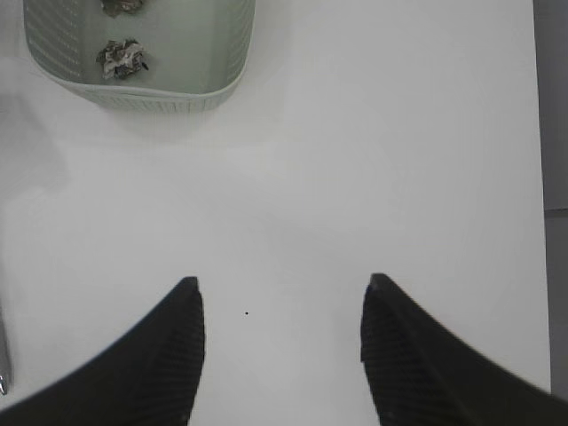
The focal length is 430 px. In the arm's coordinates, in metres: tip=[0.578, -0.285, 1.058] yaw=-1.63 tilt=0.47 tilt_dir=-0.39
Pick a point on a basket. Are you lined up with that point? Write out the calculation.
Basket: at (196, 40)
Going straight down, the gripper lands at: (226, 227)
Gap right in the picture ≈ -0.025 m
Gap up in the picture ≈ 0.170 m
Picture right, in the arm's axes = (cos(yaw), sin(yaw)) = (cos(-1.63), sin(-1.63)) = (-0.059, -0.998)
Picture up, in the arm's axes = (-sin(yaw), cos(yaw)) = (0.998, -0.059)
Move = gap right × picture right + gap up × picture up = -0.025 × (-0.059, -0.998) + 0.170 × (0.998, -0.059) = (0.171, 0.015) m
Target = tip + move = (0.578, -0.285) + (0.171, 0.015) = (0.749, -0.270) m
Distance to move = √(0.171² + 0.015²) = 0.172 m
Lined up (within 0.02 m)? 0.172 ≥ 0.02, so no
